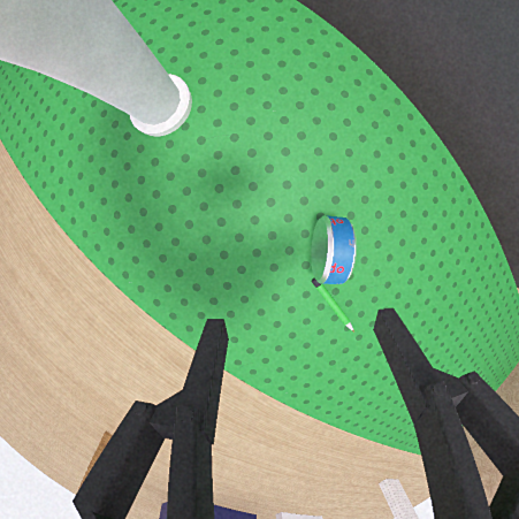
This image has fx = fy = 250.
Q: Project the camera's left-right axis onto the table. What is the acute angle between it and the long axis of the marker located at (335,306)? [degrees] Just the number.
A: 52
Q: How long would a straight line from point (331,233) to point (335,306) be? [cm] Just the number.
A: 14
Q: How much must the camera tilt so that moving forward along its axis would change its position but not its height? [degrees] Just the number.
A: 76
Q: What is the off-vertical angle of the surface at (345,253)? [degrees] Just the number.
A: 83
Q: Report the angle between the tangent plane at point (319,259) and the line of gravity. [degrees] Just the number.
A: 0
